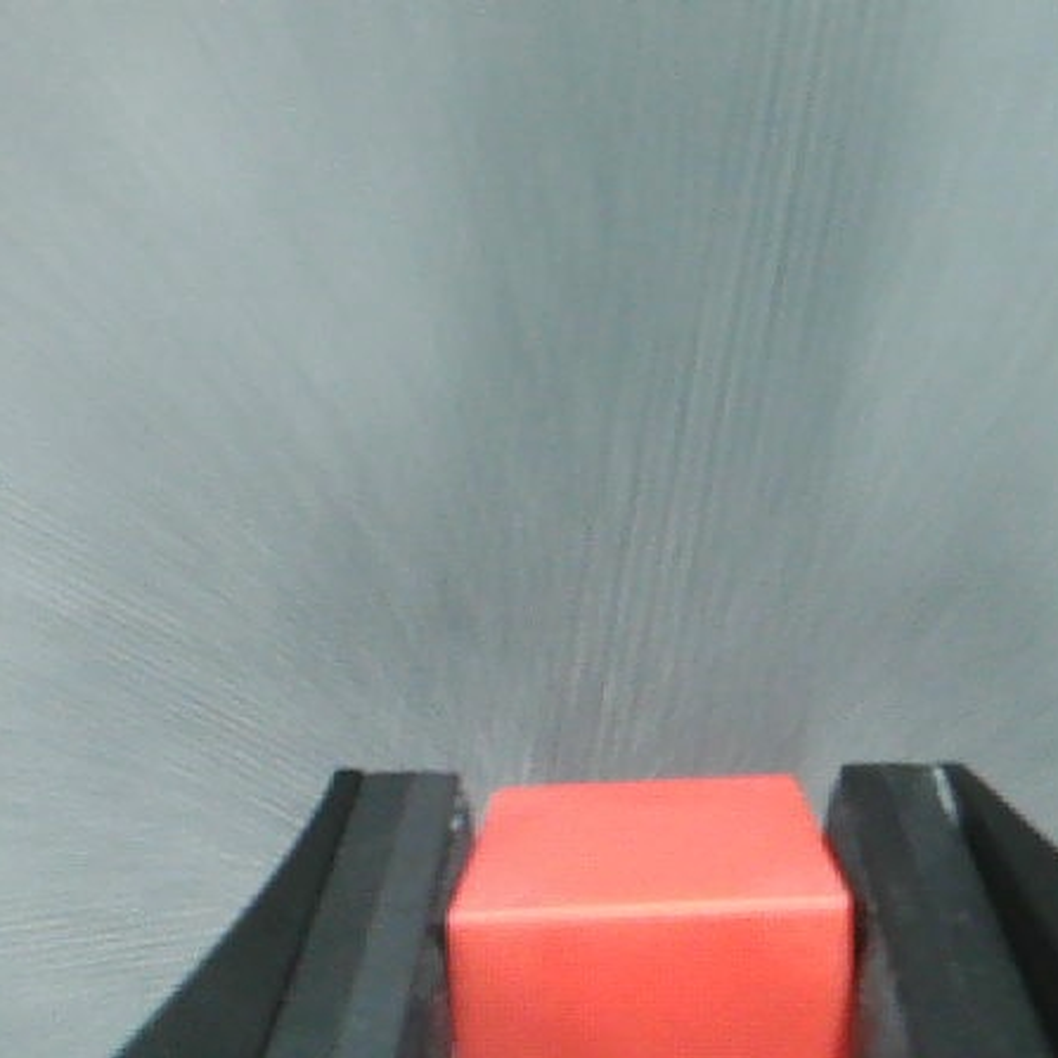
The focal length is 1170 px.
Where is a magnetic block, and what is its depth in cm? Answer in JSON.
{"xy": [649, 933], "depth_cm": 9.4}
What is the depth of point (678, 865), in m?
0.101
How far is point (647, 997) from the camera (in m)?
0.095
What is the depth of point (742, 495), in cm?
16.3
